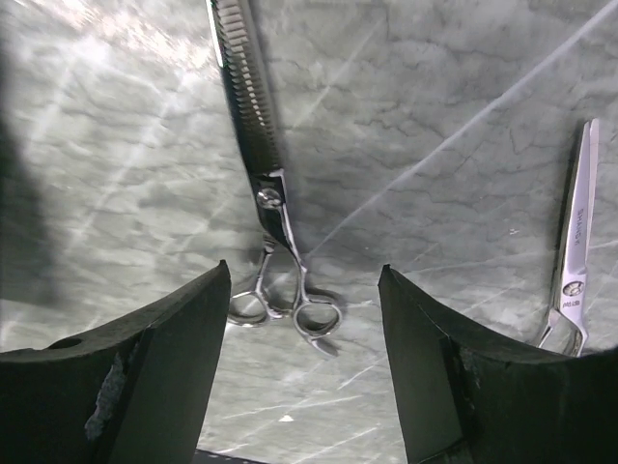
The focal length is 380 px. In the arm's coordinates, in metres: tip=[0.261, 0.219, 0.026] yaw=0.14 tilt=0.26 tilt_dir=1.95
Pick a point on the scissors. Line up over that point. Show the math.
Scissors: pixel (235, 38)
Going straight down, the gripper lands at: (305, 258)
Offset right in the picture ≈ -0.018 m
Offset up in the picture ≈ 0.084 m
Picture right, in the arm's axes = (cos(yaw), sin(yaw)) = (cos(0.14), sin(0.14)) = (0.990, 0.140)
Picture up, in the arm's axes = (-sin(yaw), cos(yaw)) = (-0.140, 0.990)
Move = offset right * picture right + offset up * picture up = -0.018 * (0.990, 0.140) + 0.084 * (-0.140, 0.990) = (-0.030, 0.081) m
Goal = tip + move = (0.261, 0.219) + (-0.030, 0.081) = (0.231, 0.300) m
Length of the move = sqrt((-0.030)^2 + 0.081^2) = 0.086 m
Lined up to begin with (within 0.02 m)? 0.086 >= 0.02, so no
